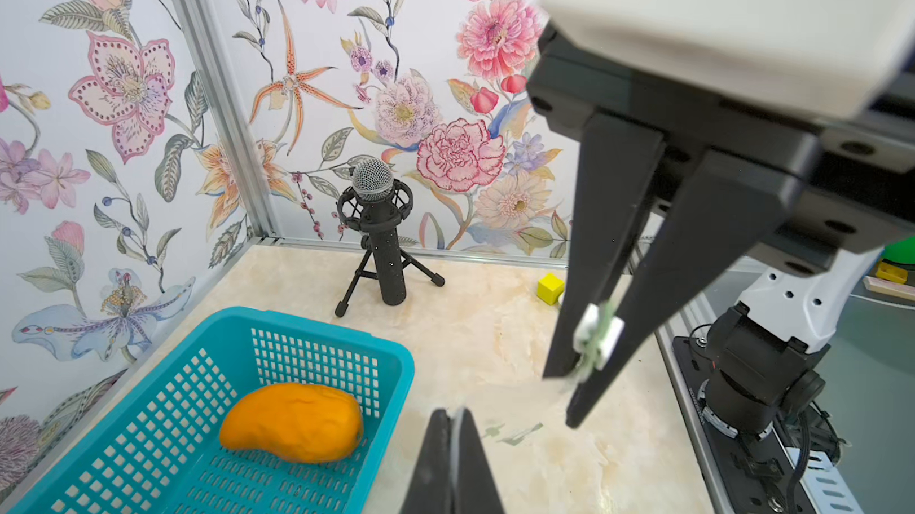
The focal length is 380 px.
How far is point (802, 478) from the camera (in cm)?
38.9
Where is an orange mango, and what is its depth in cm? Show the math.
Pixel: (291, 424)
Opposite edges: (226, 416), (364, 428)
Span in pixels = √((364 - 226)² + (428 - 416)²) = 139 px
Actual span ≈ 15.2 cm
Distance = focal length · actual span / span in pixels = 380 · 15.2 / 139 = 41.6 cm
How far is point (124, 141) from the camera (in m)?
0.52
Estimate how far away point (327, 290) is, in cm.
62.9
